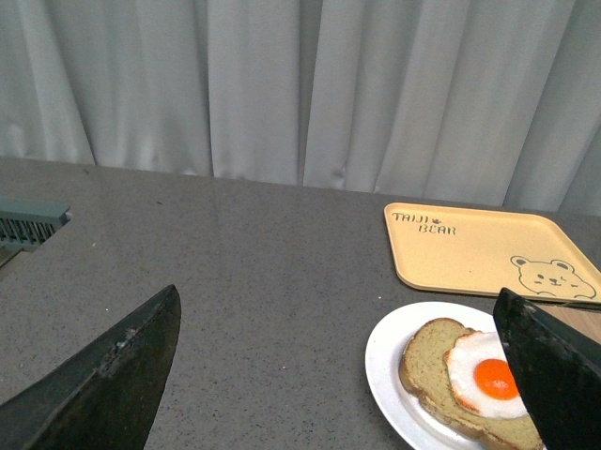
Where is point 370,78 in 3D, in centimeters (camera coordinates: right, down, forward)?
(11.7, -25.4, 62.2)

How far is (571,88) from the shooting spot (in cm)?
61.2

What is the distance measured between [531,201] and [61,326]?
79.9cm

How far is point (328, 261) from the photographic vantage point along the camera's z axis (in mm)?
559

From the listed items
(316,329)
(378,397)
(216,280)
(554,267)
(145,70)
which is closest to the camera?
(378,397)

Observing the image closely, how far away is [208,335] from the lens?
0.428 meters

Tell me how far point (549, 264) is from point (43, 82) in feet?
3.071

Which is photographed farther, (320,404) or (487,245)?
(487,245)

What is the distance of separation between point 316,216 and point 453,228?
9.48 inches

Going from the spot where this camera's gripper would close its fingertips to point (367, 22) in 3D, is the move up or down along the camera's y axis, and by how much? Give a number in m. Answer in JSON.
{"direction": "up", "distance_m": 0.347}

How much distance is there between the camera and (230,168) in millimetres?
759

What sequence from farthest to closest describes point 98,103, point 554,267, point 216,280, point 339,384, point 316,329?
point 98,103 > point 554,267 > point 216,280 > point 316,329 > point 339,384

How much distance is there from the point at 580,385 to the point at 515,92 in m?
0.663

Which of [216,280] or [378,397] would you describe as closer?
[378,397]

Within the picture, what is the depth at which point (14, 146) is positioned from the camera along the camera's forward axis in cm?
79.6

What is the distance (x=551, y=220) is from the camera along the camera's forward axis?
0.700 metres

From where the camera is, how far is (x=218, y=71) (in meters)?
0.648

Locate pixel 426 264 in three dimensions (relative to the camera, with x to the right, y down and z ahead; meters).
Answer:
(0.189, 0.051, 0.560)

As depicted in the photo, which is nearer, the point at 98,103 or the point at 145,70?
the point at 145,70

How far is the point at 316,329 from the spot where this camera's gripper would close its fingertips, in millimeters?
357

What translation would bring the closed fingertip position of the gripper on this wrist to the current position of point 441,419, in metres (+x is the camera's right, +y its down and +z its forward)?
(0.123, 0.154, 0.244)

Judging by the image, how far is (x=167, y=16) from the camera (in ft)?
1.977

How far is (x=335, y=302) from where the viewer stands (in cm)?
48.6

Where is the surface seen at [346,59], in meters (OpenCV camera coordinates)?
(0.076, -0.278, 0.606)

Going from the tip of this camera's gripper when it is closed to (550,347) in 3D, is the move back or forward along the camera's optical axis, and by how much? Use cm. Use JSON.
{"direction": "back", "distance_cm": 2.3}

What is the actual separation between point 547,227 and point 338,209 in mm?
383

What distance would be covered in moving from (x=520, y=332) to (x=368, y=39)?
0.606 m
